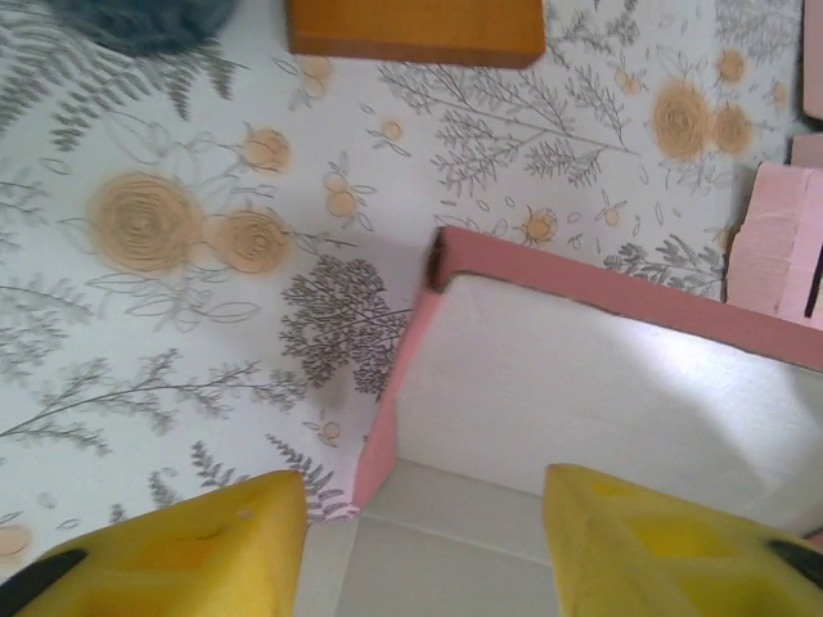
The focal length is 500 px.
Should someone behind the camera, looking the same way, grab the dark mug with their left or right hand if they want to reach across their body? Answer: right
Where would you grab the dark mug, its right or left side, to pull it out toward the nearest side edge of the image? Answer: left
